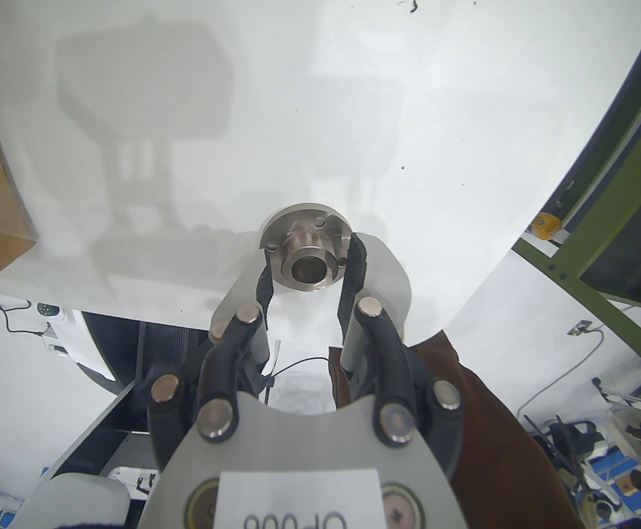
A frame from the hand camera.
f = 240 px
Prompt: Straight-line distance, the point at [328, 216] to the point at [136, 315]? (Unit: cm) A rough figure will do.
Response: About 16 cm

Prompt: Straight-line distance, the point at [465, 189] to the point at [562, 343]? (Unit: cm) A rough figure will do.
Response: About 202 cm

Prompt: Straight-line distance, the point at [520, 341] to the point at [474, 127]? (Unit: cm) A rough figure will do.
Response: About 173 cm

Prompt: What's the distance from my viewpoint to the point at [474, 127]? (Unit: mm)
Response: About 110 mm

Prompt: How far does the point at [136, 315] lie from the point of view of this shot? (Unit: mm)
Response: About 172 mm

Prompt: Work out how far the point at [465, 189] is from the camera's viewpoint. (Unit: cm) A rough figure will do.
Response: About 13 cm

